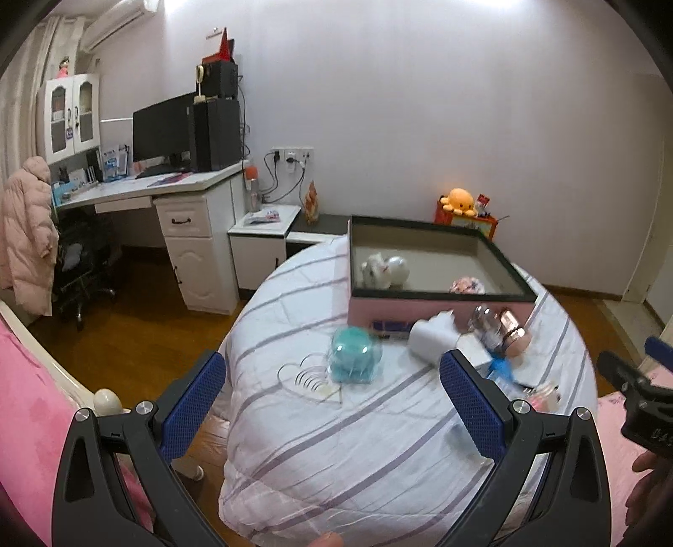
sensor-to-spot at [472, 127] distance: 43.8 inches
distance between the spot at [419, 127] and the spot at [213, 286]: 54.0 inches
camera distance difference the spot at [143, 367] vs the spot at [394, 489]: 32.0 inches
the spot at [382, 303] to the spot at [394, 489] dist: 8.1 inches
3D distance between the spot at [143, 367] and the spot at [472, 127]: 84.3 inches
depth to the spot at [419, 127]: 46.1 inches
depth reading for the spot at [213, 286]: 48.1 inches
